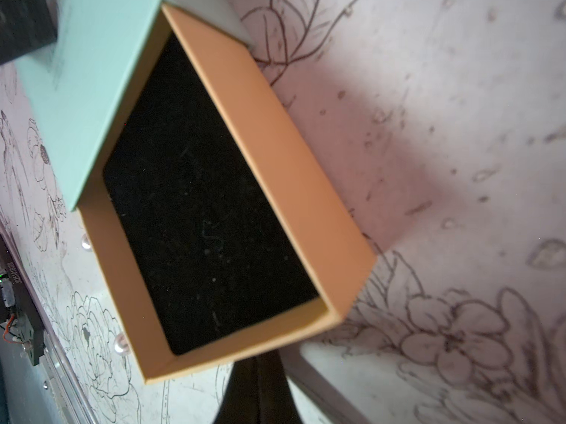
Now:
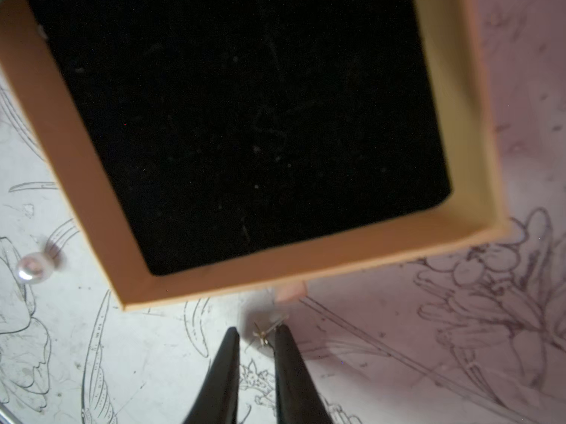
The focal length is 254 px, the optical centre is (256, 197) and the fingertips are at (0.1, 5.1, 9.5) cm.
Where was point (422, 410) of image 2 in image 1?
out of view
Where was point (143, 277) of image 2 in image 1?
[165, 357]
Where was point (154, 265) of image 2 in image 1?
[173, 347]
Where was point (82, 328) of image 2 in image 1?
[156, 397]
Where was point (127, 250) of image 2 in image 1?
[153, 334]
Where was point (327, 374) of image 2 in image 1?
out of view
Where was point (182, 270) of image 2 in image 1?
[188, 351]
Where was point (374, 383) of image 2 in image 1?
out of view
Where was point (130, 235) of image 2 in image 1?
[157, 322]
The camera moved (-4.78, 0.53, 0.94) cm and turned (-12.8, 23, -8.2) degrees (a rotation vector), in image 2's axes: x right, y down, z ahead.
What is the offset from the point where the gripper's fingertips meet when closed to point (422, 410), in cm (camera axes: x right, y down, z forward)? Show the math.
Same point in image 1: out of view, so can't triangulate
Estimated depth: about 8.9 cm
Right of the camera: about 5.8 cm
Down from the camera: about 7.0 cm
From the fingertips = (right, down, depth) - fingertips = (5.8, 7.0, 8.9) - (0.1, 5.1, 9.5) = (5.7, 1.9, -0.6) cm
Would the fingertips close on that exact spot? no
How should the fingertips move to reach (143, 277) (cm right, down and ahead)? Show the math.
Same point in image 1: (165, 357)
Lens distortion: small
With the camera's turn undone = (165, 357) rotated by (12.8, -23, 8.2) degrees = (19, 294)
Disparity in x = 19 - 143 = -124 px
Pixels from centre = 19 - 256 = -237 px
Depth = (focal length * move right - pixels from centre * move ahead) / disparity = (254 * (-4.78) - (-237) * 0.94) / (-124) = (-1214.12 - (-222.78)) / (-124) = -991.34 / (-124) = 8.0 cm
Right of the camera = (x - centre x) * depth / focal length = (143 - 256) * 8.0 / 254 = -3.6 cm
Down from the camera = (y - centre y) * depth / focal length = (277 - 197) * 8.0 / 254 = 2.5 cm
From the fingertips = (right, down, depth) - fingertips = (-3.6, 2.5, 8.0) - (0.1, 5.1, 9.5) = (-3.7, -2.6, -1.5) cm
Would the fingertips close on that exact spot? no
